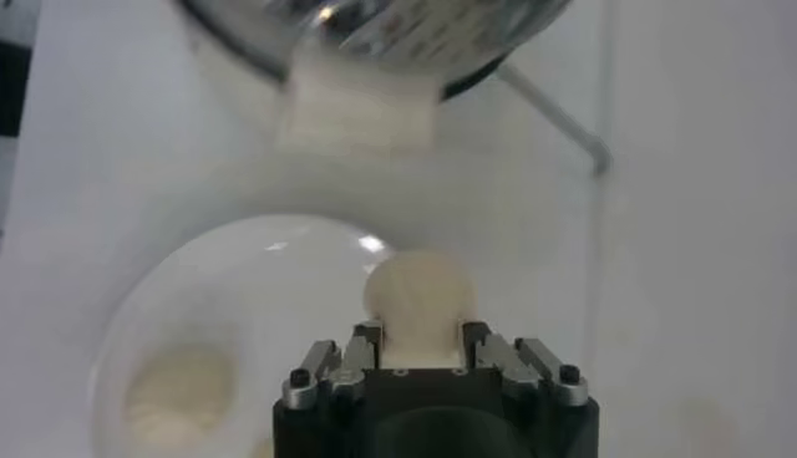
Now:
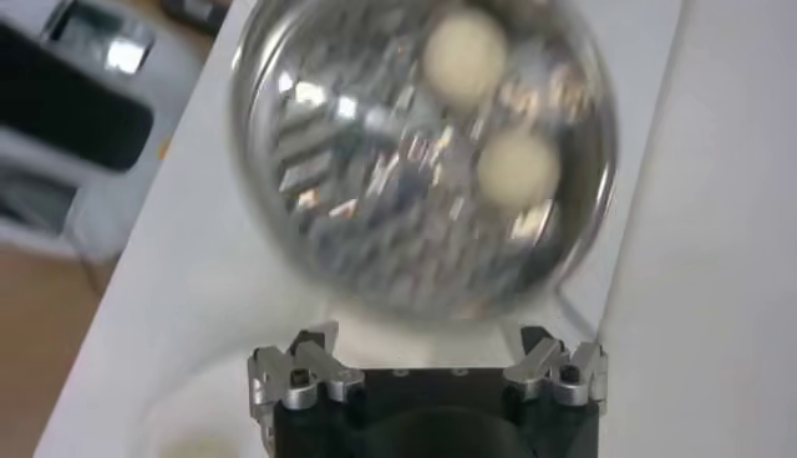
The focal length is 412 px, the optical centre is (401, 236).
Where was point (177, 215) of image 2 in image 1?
[77, 102]
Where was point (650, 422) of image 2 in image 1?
[651, 245]
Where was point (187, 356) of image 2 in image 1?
[137, 265]
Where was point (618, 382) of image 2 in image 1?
[614, 211]
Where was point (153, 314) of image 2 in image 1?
[81, 224]
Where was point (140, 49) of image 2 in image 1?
out of view
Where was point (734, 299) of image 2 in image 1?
[706, 108]
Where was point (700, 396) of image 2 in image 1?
[692, 210]
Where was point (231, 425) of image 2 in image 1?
[211, 331]
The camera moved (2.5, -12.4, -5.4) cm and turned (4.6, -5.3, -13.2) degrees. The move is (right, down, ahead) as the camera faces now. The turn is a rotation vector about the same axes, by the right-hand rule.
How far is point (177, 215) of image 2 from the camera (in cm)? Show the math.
Same point in image 1: (77, 102)
Lens distortion: small
With the camera's turn undone = (77, 102) rotated by (-4.6, 5.3, 13.2) degrees = (173, 85)
Shift in y = 85 - 215 = -130 px
Pixels from centre = 85 - 236 = -151 px
Depth = (focal length * move down - pixels from centre * move ahead) / shift = (412 * (-12.4) - (-151) * (-5.4)) / (-130) = (-5108.8 - 815.4) / (-130) = -5924.2 / (-130) = 45.6 cm
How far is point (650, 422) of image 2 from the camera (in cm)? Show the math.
Same point in image 1: (651, 245)
Lens distortion: small
With the camera's turn undone = (651, 245) rotated by (-4.6, 5.3, 13.2) degrees = (696, 345)
Shift in y = 345 - 422 = -77 px
Pixels from centre = 345 - 236 = 109 px
Depth = (focal length * move down - pixels from centre * move ahead) / shift = (412 * (-12.4) - 109 * (-5.4)) / (-77) = (-5108.8 - (-588.6)) / (-77) = -4520.2 / (-77) = 58.7 cm
